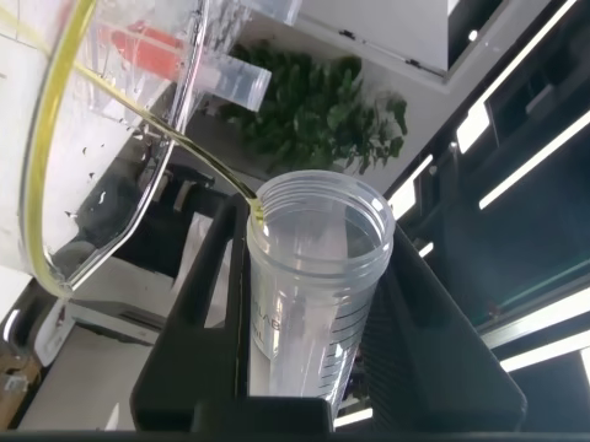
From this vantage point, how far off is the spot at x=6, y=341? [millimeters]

The spot at x=6, y=341 lies at roughly 1554 mm from the camera.

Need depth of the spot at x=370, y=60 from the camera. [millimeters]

The camera sees the spot at x=370, y=60 at a depth of 2999 mm.

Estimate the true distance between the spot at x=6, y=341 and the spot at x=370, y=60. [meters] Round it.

The real-world distance between the spot at x=6, y=341 and the spot at x=370, y=60 is approximately 2.82 m.

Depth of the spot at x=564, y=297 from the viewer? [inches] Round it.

The distance from the camera to the spot at x=564, y=297 is 116 in.

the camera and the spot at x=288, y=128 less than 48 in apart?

no

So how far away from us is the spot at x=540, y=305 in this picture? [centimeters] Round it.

Relative to the camera, the spot at x=540, y=305 sits at a depth of 318 cm.

